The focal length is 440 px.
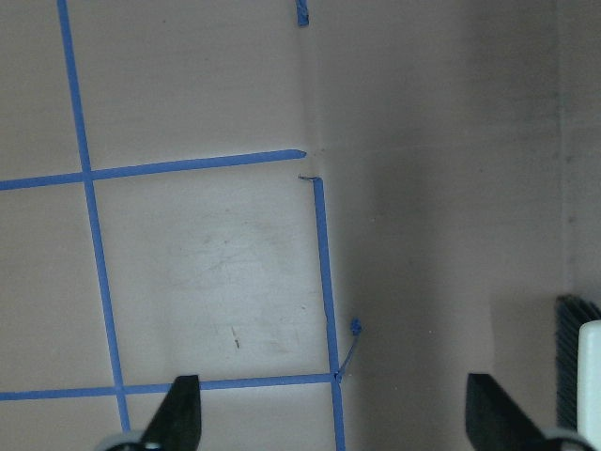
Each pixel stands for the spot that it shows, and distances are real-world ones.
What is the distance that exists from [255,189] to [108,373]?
265 millimetres

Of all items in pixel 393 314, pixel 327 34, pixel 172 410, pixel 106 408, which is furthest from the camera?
pixel 106 408

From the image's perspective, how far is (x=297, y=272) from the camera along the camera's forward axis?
1.494 feet

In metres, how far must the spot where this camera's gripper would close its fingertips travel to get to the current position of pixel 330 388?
0.329

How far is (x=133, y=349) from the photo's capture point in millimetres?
478

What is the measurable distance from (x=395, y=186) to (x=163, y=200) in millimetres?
240

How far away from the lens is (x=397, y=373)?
460 mm

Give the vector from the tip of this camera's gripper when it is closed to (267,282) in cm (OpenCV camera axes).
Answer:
(-5.0, 0.0, 29.9)

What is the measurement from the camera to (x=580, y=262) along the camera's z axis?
1.421 feet

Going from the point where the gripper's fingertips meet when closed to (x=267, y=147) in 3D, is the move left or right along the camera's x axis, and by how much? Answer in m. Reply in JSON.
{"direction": "left", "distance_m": 0.049}

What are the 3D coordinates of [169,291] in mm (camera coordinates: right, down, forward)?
(-143, 69, 468)

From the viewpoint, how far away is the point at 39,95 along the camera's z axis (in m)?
0.452

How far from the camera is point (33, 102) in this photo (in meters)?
0.454

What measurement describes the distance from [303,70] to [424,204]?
179 millimetres

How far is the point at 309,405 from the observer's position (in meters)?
0.472

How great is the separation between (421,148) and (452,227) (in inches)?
3.35

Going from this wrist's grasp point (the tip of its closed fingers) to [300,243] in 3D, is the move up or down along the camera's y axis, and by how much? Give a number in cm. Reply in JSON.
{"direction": "up", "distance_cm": 4.0}

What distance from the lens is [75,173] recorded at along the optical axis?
459mm

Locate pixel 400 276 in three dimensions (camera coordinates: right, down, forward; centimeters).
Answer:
(10.0, 5.1, 44.8)

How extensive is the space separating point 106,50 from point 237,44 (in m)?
0.135

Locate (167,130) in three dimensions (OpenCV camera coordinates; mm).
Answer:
(-139, -100, 447)

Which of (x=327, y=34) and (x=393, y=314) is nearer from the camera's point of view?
(x=327, y=34)

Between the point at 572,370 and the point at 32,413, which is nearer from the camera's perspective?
the point at 572,370

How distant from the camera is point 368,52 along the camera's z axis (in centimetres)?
42.4

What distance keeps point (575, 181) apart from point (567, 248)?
0.217 feet

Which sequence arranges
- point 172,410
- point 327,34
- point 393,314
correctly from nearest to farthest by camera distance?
point 172,410 < point 327,34 < point 393,314

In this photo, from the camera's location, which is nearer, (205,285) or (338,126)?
(338,126)
